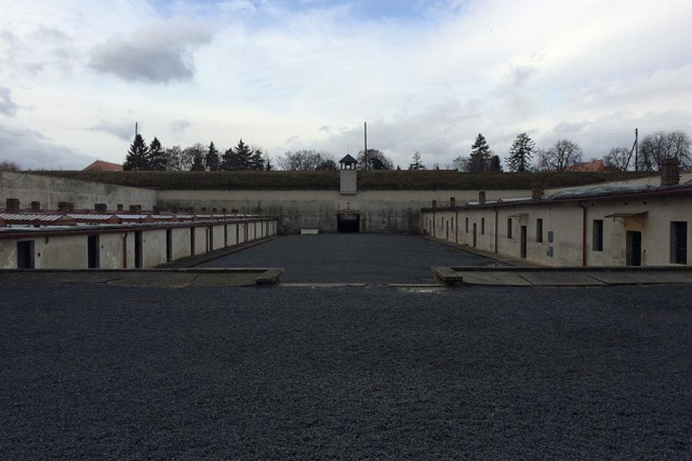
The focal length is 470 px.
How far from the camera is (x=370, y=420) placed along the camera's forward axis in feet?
12.1

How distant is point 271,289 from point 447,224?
30.6m

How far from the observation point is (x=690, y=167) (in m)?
27.8

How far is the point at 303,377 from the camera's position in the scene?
4578 millimetres

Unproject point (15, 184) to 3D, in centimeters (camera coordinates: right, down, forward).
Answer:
(-1957, -276, 2794)

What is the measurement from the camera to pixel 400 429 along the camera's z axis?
352 cm

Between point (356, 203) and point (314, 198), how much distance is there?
4527 mm

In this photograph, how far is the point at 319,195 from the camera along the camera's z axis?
167ft

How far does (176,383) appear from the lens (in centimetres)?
441

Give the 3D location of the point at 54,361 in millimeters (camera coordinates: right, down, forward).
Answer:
(-3100, 1393, 5008)

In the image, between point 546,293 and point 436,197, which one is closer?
point 546,293

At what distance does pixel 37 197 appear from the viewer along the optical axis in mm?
29938

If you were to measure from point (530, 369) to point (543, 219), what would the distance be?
1669 cm

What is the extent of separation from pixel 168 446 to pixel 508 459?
2308mm

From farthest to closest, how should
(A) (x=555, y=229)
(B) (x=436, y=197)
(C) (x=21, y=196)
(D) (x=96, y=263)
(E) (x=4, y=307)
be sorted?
(B) (x=436, y=197) → (C) (x=21, y=196) → (A) (x=555, y=229) → (D) (x=96, y=263) → (E) (x=4, y=307)

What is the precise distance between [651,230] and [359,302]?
31.4 feet

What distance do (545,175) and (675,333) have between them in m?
54.6

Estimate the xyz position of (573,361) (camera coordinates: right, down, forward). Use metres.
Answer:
(2.42, 1.39, 5.02)

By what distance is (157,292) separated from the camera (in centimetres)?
881

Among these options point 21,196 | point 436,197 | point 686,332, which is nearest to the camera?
point 686,332

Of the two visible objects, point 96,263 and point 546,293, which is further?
point 96,263

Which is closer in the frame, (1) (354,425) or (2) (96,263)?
(1) (354,425)

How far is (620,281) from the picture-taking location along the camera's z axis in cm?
895
